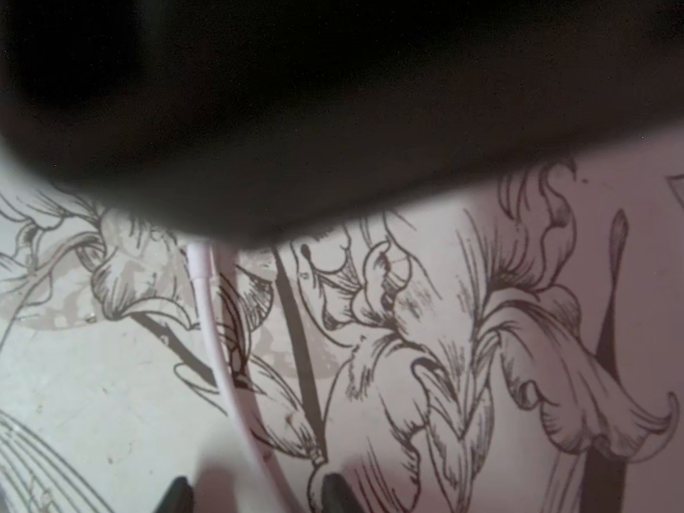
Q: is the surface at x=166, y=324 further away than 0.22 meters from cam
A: No
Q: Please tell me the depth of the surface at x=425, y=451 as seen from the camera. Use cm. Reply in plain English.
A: The distance between the lens and the surface at x=425, y=451 is 10.7 centimeters.
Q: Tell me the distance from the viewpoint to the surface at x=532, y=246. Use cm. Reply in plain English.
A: The range from the camera to the surface at x=532, y=246 is 12.2 centimeters.
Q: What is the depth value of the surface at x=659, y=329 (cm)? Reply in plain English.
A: The surface at x=659, y=329 sits 12.7 centimeters from the camera.
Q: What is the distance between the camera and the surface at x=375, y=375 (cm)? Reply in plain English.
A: In camera coordinates, the surface at x=375, y=375 has a depth of 10.6 centimeters.
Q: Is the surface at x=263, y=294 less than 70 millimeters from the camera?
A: No
